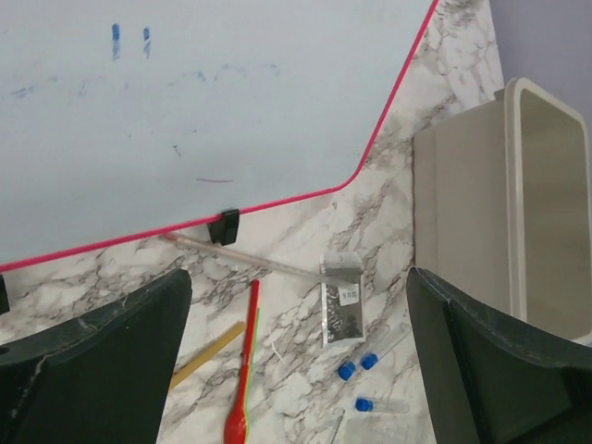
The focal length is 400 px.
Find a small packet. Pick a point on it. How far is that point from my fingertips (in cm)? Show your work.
Where the fingertips would meet: pixel (300, 277), depth ~ 14.9 cm
Small packet: pixel (341, 328), depth ~ 41.9 cm
Ahead = object depth - fingertip depth = 41.9 - 14.9 = 27.0 cm
Right of the fingertips ~ 3.0 cm
Down from the fingertips ~ 8.8 cm
Distance = sqrt(ahead**2 + right**2 + down**2) = sqrt(27.0**2 + 3.0**2 + 8.8**2) = 28.6 cm
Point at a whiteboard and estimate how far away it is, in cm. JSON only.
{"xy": [129, 116], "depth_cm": 20.9}
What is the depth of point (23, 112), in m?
0.18
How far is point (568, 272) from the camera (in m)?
0.52
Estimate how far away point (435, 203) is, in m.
0.47
